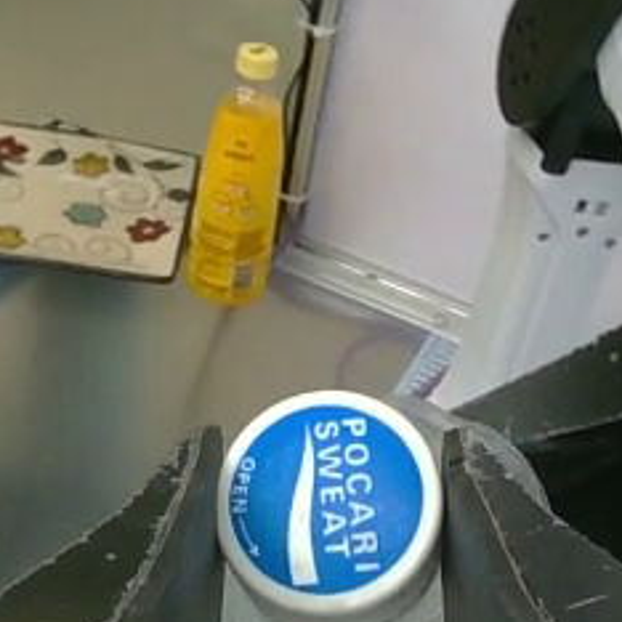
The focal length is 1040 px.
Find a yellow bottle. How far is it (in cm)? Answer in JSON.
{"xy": [237, 200], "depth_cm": 83.1}
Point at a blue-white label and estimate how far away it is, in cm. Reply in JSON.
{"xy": [325, 490], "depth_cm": 13.2}
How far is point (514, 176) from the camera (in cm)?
48.9
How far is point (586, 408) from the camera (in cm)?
21.6
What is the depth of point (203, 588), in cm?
11.6
